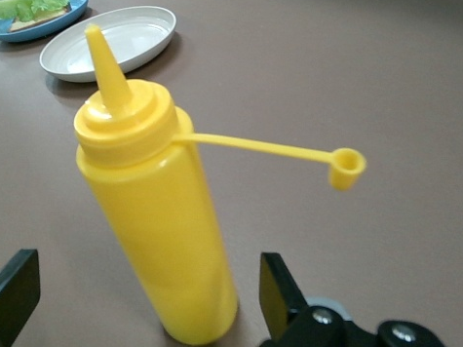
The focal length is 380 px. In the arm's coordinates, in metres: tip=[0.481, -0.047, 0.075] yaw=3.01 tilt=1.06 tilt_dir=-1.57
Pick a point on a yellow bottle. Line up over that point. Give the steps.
Yellow bottle: pixel (156, 219)
Where the gripper would land: (153, 260)
Error right in the image ≈ 0.010 m
Error up in the image ≈ -0.003 m
Image right, in the arm's axes = (cos(yaw), sin(yaw)) = (cos(3.01), sin(3.01)) = (-0.991, 0.131)
Image up, in the arm's axes = (-sin(yaw), cos(yaw)) = (-0.131, -0.991)
Move = error right × image right + error up × image up = 0.010 × (-0.991, 0.131) + (-0.003) × (-0.131, -0.991) = (-0.010, 0.004) m
Target = tip + move = (0.481, -0.047) + (-0.010, 0.004) = (0.471, -0.043) m
Length of the move = √((-0.010)² + 0.004²) = 0.011 m
Lined up before the move (within 0.02 m)? 0.011 < 0.02, so yes
